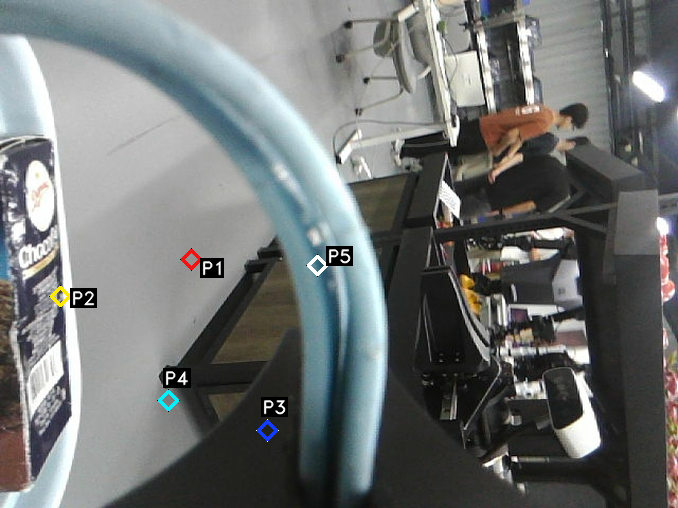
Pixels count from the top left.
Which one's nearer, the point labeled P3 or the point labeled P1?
the point labeled P3

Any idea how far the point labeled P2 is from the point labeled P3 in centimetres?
approx. 17.7 centimetres

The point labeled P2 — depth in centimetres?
approx. 21.9 centimetres

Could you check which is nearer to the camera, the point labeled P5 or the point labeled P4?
the point labeled P5

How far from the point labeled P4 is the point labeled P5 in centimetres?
approx. 156.1 centimetres

